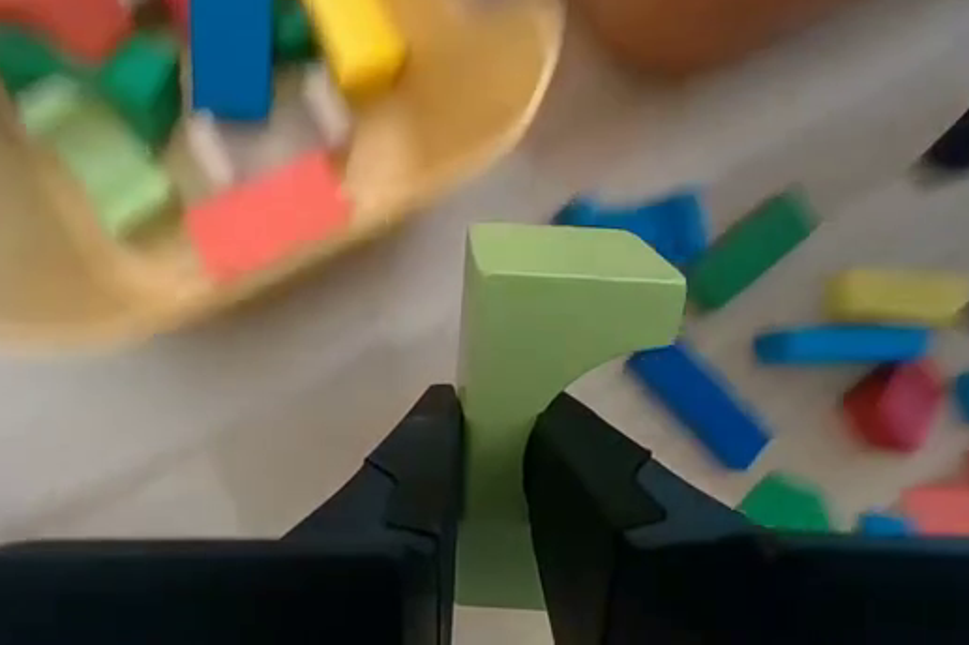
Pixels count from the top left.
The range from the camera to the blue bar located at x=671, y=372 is 27.6 cm.
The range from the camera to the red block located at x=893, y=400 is 28.6 cm.
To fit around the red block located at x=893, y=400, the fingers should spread 4.6 cm.
